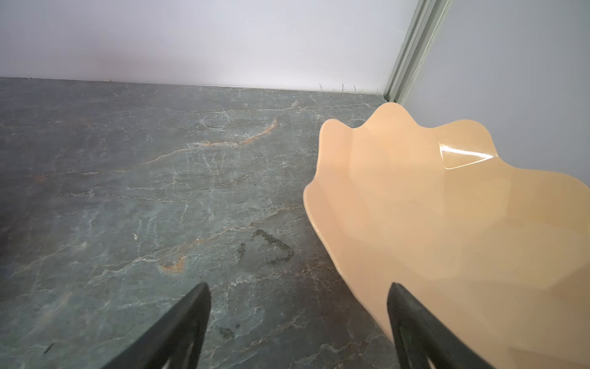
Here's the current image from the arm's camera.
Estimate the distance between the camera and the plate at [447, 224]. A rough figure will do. 22 centimetres
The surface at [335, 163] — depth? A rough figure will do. 21 centimetres
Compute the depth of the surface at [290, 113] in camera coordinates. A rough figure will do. 35 centimetres
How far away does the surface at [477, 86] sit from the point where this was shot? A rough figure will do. 31 centimetres
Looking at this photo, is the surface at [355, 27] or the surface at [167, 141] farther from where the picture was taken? the surface at [355, 27]
